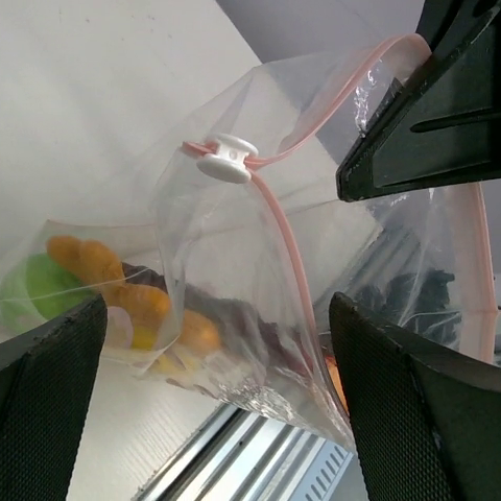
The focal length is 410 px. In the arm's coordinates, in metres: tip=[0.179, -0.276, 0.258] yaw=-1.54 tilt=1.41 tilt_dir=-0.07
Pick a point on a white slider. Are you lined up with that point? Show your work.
White slider: at (227, 159)
Where the gripper would land if it went straight down: (62, 399)
Error right in the image ≈ -0.016 m, ignoring height (the point only appears right of the landing spot because of the viewpoint)
Error up in the image ≈ 0.037 m
Image right, in the arm's axes = (cos(yaw), sin(yaw)) = (cos(-1.54), sin(-1.54)) = (0.031, -1.000)
Image up, in the arm's axes = (-sin(yaw), cos(yaw)) = (1.000, 0.031)
Move = error right × image right + error up × image up = -0.016 × (0.031, -1.000) + 0.037 × (1.000, 0.031) = (0.037, 0.017) m
Goal = tip + move = (0.179, -0.276) + (0.037, 0.017) = (0.216, -0.259) m
Length of the move = √(0.037² + 0.017²) = 0.041 m
Lined up (within 0.02 m)? 0.041 ≥ 0.02, so no
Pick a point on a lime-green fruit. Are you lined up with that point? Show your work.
Lime-green fruit: at (30, 287)
Where the gripper would land if it went straight down: (62, 399)
Error right in the image ≈ -0.044 m
Error up in the image ≈ 0.084 m
Image right, in the arm's axes = (cos(yaw), sin(yaw)) = (cos(-1.54), sin(-1.54)) = (0.031, -1.000)
Image up, in the arm's axes = (-sin(yaw), cos(yaw)) = (1.000, 0.031)
Move = error right × image right + error up × image up = -0.044 × (0.031, -1.000) + 0.084 × (1.000, 0.031) = (0.083, 0.047) m
Goal = tip + move = (0.179, -0.276) + (0.083, 0.047) = (0.262, -0.229) m
Length of the move = √(0.083² + 0.047²) = 0.095 m
Lined up (within 0.02 m)? 0.095 ≥ 0.02, so no
